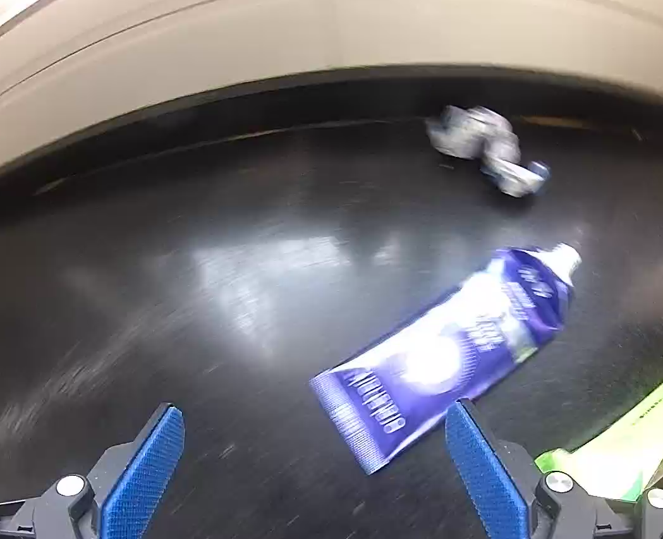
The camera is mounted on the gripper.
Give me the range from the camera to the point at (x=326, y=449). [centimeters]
16.0

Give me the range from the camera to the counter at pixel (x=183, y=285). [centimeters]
21.6

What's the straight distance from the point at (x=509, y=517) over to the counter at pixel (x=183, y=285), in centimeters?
20.1

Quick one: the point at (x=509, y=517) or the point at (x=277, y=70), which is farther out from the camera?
point at (x=277, y=70)

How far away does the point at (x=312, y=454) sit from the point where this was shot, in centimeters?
15.9

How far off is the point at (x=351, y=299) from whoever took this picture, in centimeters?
20.0

